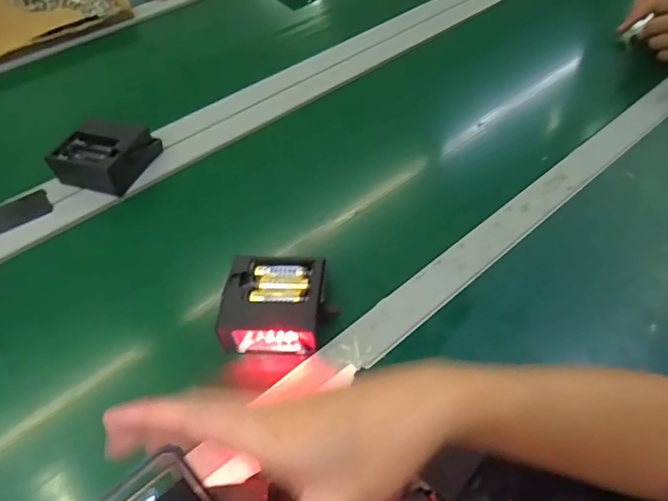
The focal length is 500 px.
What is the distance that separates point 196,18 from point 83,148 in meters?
0.517

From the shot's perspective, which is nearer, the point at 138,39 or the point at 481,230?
the point at 481,230

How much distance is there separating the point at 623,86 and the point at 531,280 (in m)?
0.575

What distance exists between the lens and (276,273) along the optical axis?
0.465 meters

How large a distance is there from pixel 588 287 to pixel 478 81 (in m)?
1.319

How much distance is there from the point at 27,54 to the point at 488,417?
0.845 meters

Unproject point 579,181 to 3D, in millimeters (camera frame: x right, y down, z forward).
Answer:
(284, -79, 563)

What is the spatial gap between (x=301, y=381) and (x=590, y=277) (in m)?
0.287

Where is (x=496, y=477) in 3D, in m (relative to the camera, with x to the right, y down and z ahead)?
(0.113, 0.158, 0.343)

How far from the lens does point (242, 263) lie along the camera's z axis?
0.469 meters

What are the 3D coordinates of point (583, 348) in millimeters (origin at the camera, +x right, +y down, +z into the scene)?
(224, 88, 437)

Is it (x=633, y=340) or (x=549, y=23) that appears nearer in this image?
(x=633, y=340)

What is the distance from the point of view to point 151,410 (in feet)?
0.801

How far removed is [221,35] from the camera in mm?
1029

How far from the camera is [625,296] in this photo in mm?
451

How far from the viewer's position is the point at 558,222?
1.748 feet

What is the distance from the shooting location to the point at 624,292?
45.3cm

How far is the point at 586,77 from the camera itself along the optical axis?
1313 millimetres

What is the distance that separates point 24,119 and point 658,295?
1.075 m

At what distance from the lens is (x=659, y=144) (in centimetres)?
57.1

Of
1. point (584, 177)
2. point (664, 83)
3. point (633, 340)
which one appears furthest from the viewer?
point (664, 83)

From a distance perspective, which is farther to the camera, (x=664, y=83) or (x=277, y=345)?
(x=664, y=83)

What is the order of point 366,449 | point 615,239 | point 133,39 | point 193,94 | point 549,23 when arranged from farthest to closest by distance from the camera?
point 549,23, point 193,94, point 133,39, point 615,239, point 366,449
